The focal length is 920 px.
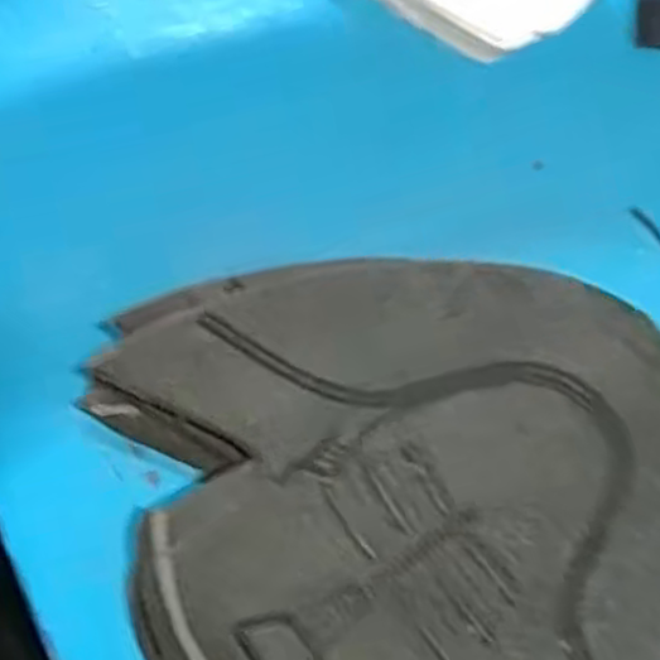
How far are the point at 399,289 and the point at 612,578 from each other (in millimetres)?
102

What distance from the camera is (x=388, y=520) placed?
0.270m

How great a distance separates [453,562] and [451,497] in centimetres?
1.8

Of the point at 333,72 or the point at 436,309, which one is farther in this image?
the point at 333,72

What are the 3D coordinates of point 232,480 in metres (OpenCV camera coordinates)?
(-0.029, 0.044, 0.268)

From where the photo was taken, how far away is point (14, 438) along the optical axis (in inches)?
11.12

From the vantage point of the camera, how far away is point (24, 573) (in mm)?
281

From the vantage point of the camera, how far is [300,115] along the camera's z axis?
324 millimetres

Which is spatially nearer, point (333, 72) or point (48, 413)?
point (48, 413)

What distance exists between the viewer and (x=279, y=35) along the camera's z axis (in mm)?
319

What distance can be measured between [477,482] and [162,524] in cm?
9.3

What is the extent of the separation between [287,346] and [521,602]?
9.8 cm

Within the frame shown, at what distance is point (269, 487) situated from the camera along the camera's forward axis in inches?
10.56

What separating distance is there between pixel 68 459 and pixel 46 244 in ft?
0.243

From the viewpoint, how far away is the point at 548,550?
0.903 ft

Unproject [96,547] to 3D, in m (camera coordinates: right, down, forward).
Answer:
(-0.073, 0.068, 0.285)

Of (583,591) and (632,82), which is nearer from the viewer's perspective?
(583,591)

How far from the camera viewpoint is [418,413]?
0.275 meters

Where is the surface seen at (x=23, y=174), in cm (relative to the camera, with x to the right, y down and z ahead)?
(-10.5, -5.3, 30.4)

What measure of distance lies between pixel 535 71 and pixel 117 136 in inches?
5.76

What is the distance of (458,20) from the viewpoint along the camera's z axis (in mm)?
305
